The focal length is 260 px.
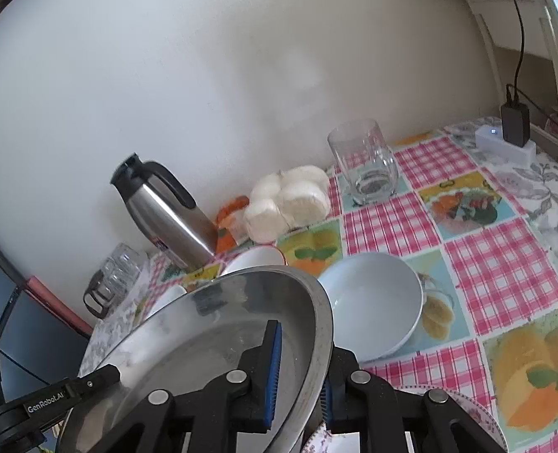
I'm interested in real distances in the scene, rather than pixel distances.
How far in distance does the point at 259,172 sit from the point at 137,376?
51.6 cm

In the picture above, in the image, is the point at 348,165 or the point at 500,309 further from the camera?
the point at 348,165

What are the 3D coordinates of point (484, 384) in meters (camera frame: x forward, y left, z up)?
(0.133, -0.176, -0.128)

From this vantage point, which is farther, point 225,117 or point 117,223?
point 117,223

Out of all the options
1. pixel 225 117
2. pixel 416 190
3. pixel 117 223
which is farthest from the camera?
pixel 117 223

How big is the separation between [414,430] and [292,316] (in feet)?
0.311

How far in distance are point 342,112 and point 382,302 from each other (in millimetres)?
421

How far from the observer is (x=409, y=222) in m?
0.311

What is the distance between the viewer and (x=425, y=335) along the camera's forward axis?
0.662 feet

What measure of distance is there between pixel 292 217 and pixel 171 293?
9.53 inches

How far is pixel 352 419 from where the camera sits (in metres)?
0.055

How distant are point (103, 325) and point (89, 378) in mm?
665

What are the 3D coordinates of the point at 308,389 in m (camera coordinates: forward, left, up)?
(0.071, -0.009, -0.053)

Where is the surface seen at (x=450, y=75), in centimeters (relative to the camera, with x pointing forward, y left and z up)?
(39.2, -35.8, 34.7)

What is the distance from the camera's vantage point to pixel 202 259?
522 mm

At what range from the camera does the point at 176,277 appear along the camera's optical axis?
55.6cm

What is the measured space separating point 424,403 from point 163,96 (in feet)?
2.127

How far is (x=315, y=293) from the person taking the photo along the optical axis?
0.397 feet

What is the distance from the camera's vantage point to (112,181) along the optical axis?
0.424 metres

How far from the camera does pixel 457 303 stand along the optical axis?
0.668 ft

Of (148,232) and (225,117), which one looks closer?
(148,232)

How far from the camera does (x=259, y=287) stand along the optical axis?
16.2cm

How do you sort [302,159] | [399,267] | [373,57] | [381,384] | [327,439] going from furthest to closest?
1. [302,159]
2. [373,57]
3. [399,267]
4. [327,439]
5. [381,384]
